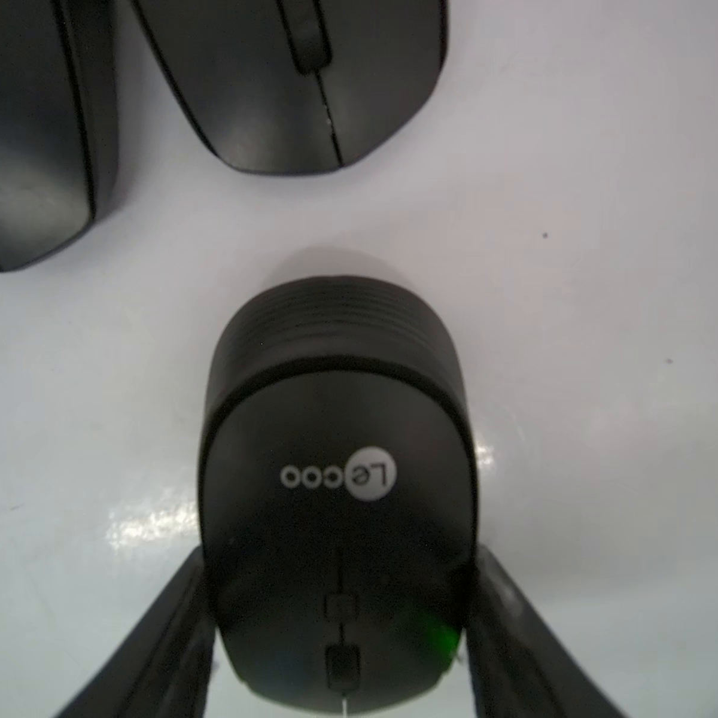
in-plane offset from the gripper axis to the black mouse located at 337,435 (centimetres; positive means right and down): [-0.1, -4.3]
